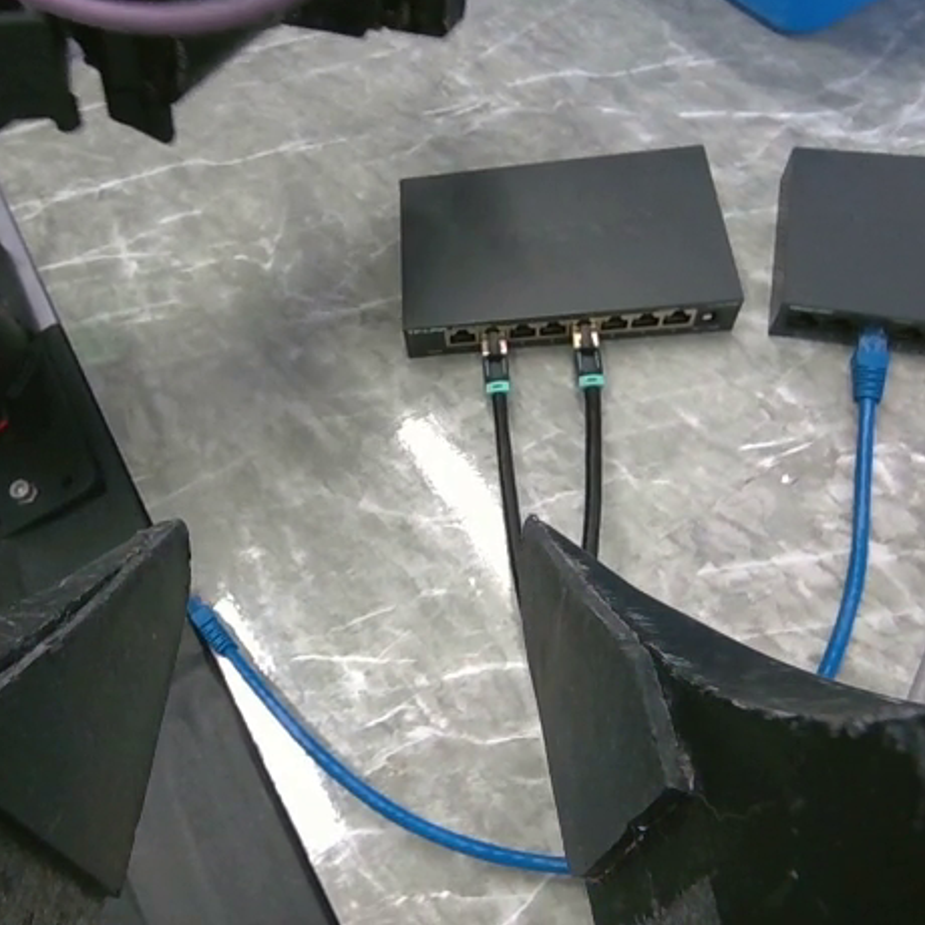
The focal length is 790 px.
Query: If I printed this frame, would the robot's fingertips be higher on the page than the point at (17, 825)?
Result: yes
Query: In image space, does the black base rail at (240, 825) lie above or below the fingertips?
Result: below
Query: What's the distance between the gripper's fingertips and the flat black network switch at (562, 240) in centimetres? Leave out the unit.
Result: 28.6
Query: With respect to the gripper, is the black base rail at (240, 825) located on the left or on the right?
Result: left
